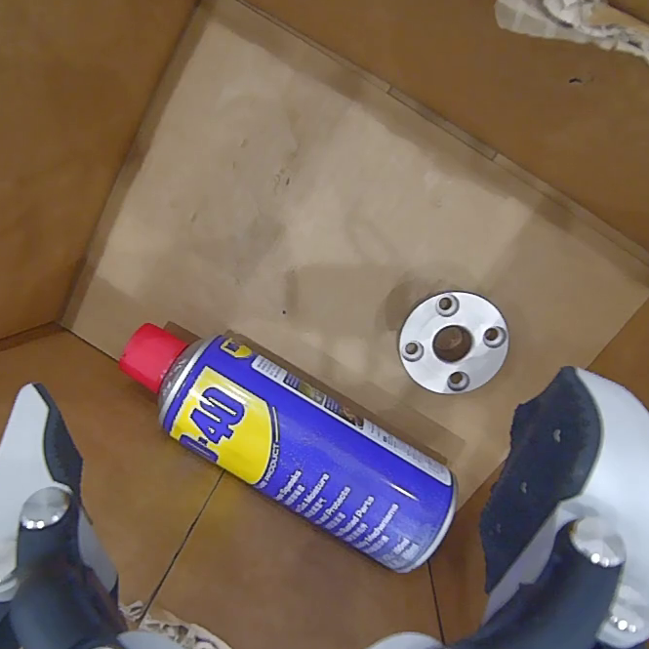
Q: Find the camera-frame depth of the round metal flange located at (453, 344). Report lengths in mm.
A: 247 mm
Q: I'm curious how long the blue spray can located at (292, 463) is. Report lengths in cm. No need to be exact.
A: 19 cm
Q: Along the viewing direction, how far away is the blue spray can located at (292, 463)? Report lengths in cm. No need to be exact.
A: 23 cm
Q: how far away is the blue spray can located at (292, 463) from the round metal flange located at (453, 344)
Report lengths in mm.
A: 106 mm
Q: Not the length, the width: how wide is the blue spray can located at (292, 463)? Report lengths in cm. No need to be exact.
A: 6 cm
